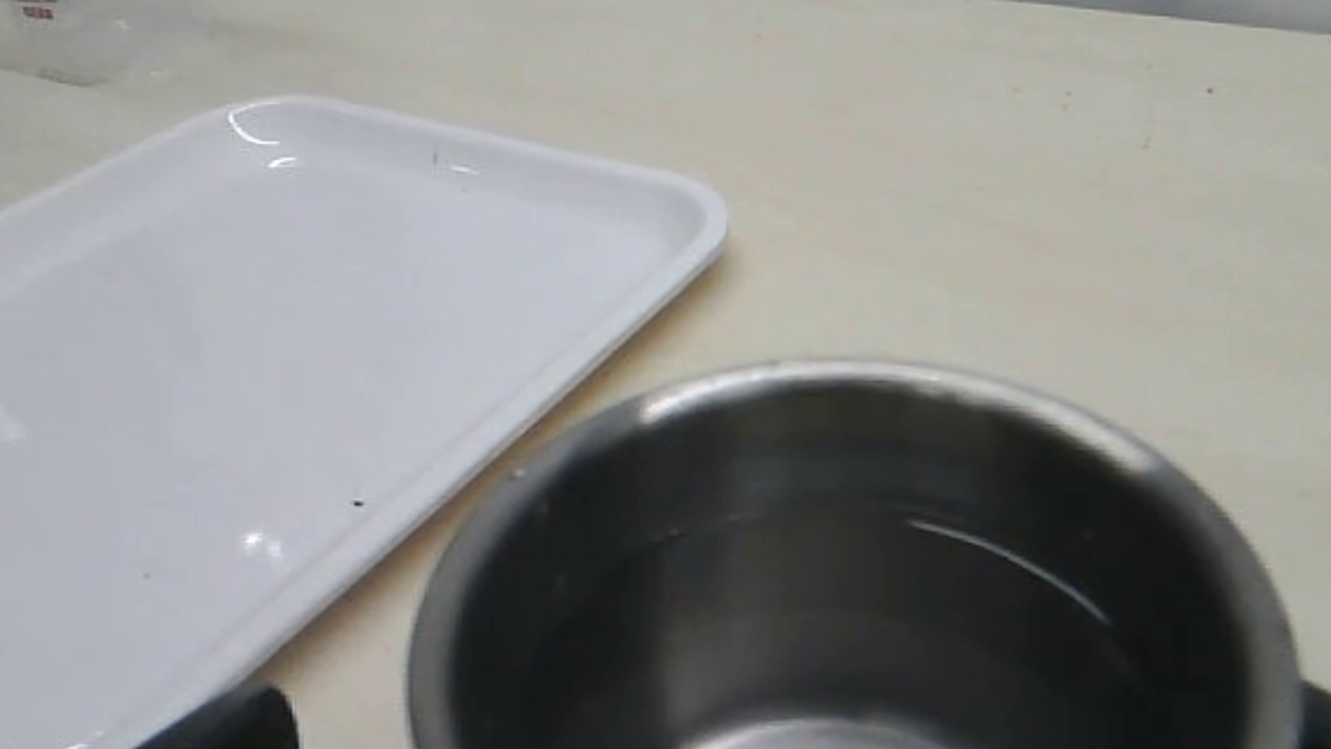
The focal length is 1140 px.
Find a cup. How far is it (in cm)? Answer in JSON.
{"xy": [856, 696], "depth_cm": 14.1}
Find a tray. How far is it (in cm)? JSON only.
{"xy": [249, 344], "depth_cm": 28.8}
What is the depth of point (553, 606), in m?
0.117
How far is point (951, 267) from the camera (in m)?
0.292
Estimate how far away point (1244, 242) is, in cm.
29.0
